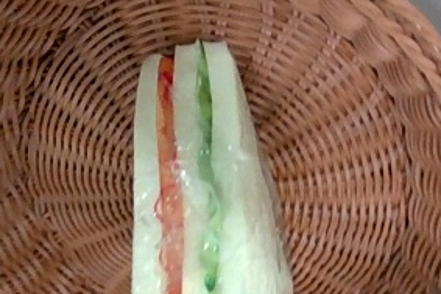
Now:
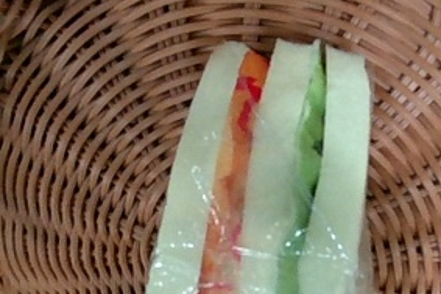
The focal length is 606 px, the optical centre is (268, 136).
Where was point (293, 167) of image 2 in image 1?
[197, 113]
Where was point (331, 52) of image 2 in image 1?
[206, 44]
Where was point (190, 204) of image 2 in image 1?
[146, 147]
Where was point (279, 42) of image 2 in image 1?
[177, 47]
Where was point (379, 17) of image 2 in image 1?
[232, 17]
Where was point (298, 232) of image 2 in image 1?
[206, 146]
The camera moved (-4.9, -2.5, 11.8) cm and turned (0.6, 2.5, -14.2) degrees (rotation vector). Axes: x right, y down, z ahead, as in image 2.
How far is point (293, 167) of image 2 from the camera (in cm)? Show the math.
In image 1: (197, 113)
Lens distortion: small
Corrected for the turn = (197, 113) rotated by (-0.6, -2.5, 14.2) degrees = (177, 99)
Parallax in x = 177 - 293 = -116 px
Pixels from centre = 177 - 268 = -91 px
Depth = (focal length · move right - pixels from centre · move ahead) / parallax = (606 · (-4.9) - (-91) · 11.8) / (-116) = (-2969.4 - (-1073.8)) / (-116) = -1895.6 / (-116) = 16.3 cm
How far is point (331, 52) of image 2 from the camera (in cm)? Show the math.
In image 1: (206, 44)
Lens distortion: small
Corrected for the turn = (206, 44) rotated by (-0.6, -2.5, 14.2) degrees = (203, 34)
Parallax in x = 203 - 331 = -128 px
Pixels from centre = 203 - 268 = -65 px
Depth = (focal length · move right - pixels from centre · move ahead) / parallax = (606 · (-4.9) - (-65) · 11.8) / (-128) = (-2969.4 - (-767)) / (-128) = -2202.4 / (-128) = 17.2 cm
